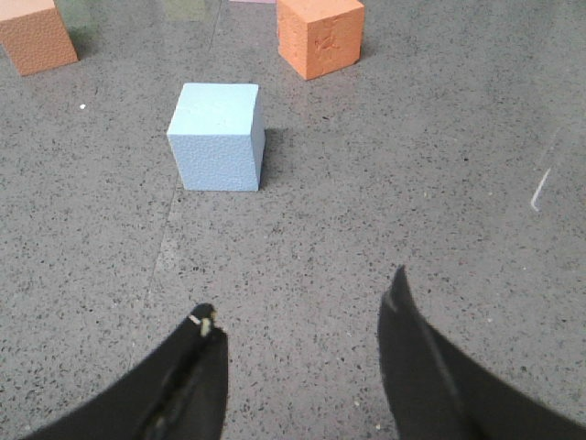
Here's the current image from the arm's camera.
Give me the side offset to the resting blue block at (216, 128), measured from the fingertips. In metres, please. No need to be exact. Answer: Left: 0.06 meters.
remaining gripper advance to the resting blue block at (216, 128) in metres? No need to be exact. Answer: About 0.22 meters.
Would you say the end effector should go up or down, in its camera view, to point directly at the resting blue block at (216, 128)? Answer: Up.
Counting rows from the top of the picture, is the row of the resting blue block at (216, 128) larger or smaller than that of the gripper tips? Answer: Smaller.
